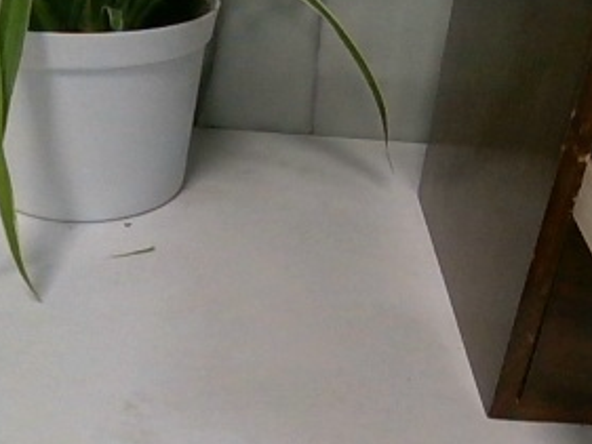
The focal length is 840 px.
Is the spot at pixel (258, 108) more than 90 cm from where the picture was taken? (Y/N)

N

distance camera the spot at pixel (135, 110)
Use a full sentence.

The camera sees the spot at pixel (135, 110) at a depth of 52.9 cm.

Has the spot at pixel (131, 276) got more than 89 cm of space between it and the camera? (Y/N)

N

